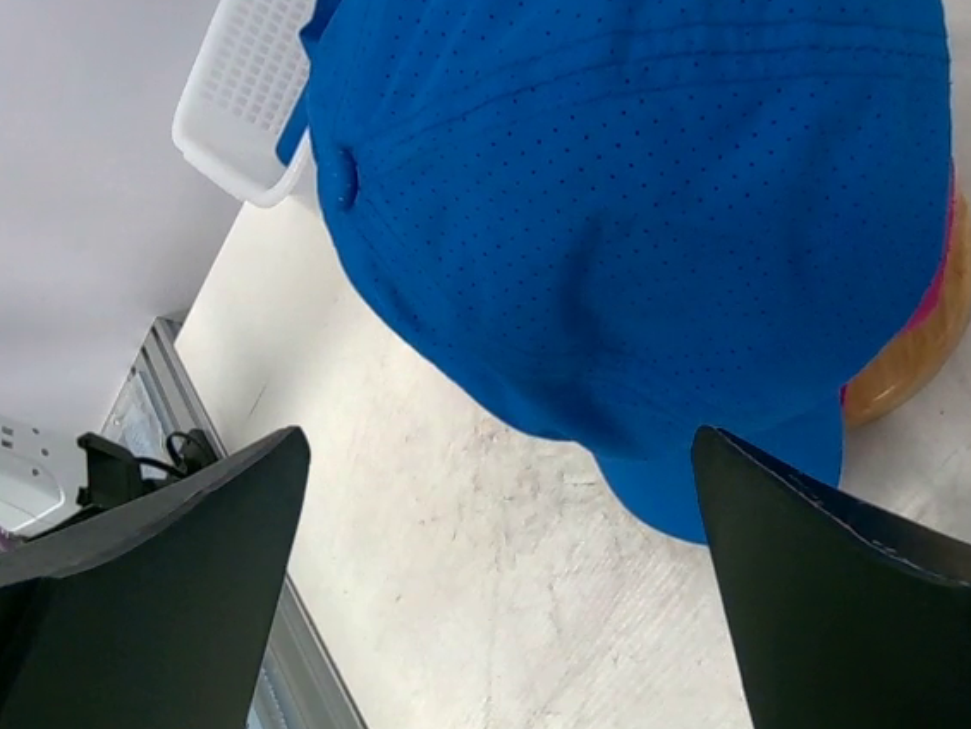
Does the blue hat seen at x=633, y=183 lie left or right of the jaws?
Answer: The blue hat seen at x=633, y=183 lies to the gripper's right.
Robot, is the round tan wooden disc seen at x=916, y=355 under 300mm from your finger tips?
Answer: yep
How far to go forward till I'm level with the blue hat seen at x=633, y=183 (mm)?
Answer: The forward offset of the blue hat seen at x=633, y=183 from the gripper's fingertips along the gripper's axis is 28mm.
